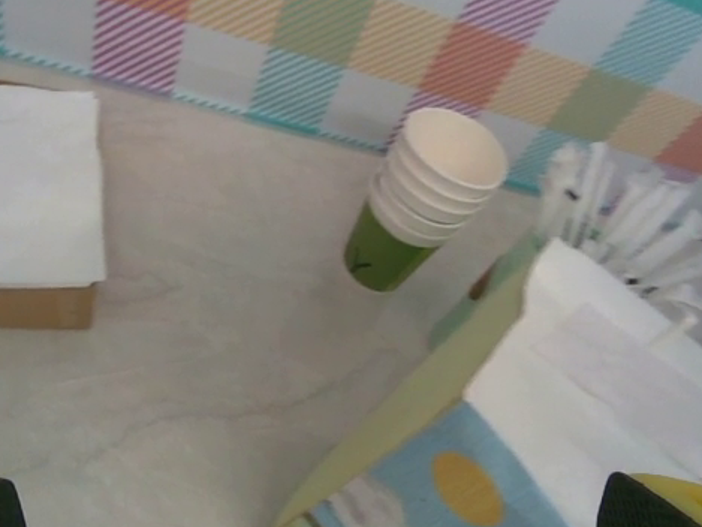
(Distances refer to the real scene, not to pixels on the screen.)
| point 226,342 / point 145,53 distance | 33.9 centimetres |
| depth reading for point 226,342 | 48.1 centimetres |
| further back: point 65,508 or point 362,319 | Point 362,319 |
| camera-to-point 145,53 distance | 61.5 centimetres |
